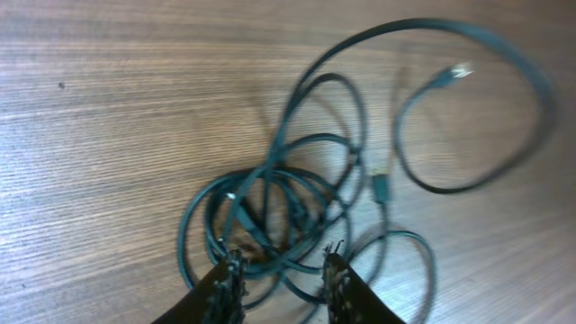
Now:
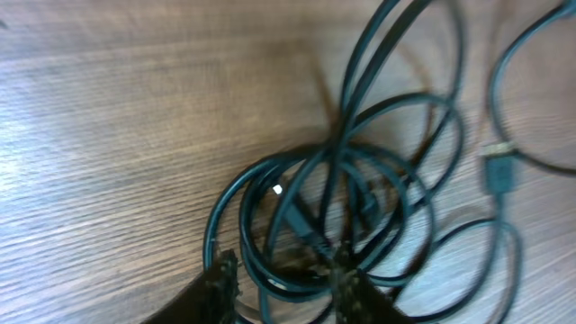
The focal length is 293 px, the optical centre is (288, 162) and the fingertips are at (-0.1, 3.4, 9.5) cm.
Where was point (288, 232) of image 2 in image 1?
[241, 232]
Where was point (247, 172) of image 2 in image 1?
[211, 185]
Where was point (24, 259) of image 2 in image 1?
[53, 237]
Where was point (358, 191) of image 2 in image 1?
[292, 203]
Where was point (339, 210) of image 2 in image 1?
[279, 218]
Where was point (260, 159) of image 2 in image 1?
[221, 177]
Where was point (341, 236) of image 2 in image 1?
[282, 237]
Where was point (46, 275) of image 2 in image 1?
[66, 250]
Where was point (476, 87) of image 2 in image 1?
[385, 133]
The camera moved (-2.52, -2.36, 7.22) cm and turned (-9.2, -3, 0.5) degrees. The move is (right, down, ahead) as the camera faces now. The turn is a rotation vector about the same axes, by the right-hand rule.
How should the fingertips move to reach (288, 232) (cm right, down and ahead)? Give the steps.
In image 1: (241, 232)
Lens distortion: small
Corrected for the turn = (241, 232) rotated by (9.2, 3, -0.5) degrees = (258, 184)
Shift in y = 184 - 232 = -48 px
Pixels from centre = 184 - 162 = 22 px
Depth = (focal length * move down - pixels from centre * move ahead) / shift = (293 * (-2.36) - 22 * 7.22) / (-48) = (-691.48 - 158.84) / (-48) = -850.32 / (-48) = 17.7 cm
Right of the camera = (x - centre x) * depth / focal length = (288 - 288) * 17.7 / 293 = 0.0 cm
Down from the camera = (y - centre y) * depth / focal length = (232 - 162) * 17.7 / 293 = 4.2 cm
From the fingertips = (right, down, depth) - fingertips = (0.0, 4.2, 17.7) - (-0.1, 3.4, 9.5) = (0.1, 0.8, 8.2) cm
Would the fingertips close on that exact spot? no
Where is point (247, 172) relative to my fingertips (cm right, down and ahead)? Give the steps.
In image 1: (211, 185)
Lens distortion: small
Corrected for the turn = (211, 185) rotated by (9.2, 3, -0.5) degrees = (227, 138)
Shift in y = 138 - 172 = -34 px
Pixels from centre = 138 - 162 = -24 px
Depth = (focal length * move down - pixels from centre * move ahead) / shift = (293 * (-2.36) - (-24) * 7.22) / (-34) = (-691.48 - (-173.28)) / (-34) = -518.2 / (-34) = 15.2 cm
Right of the camera = (x - centre x) * depth / focal length = (247 - 288) * 15.2 / 293 = -2.1 cm
Down from the camera = (y - centre y) * depth / focal length = (172 - 162) * 15.2 / 293 = 0.5 cm
From the fingertips = (right, down, depth) - fingertips = (-2.1, 0.5, 15.2) - (-0.1, 3.4, 9.5) = (-2.0, -2.9, 5.7) cm
Would the fingertips close on that exact spot? no
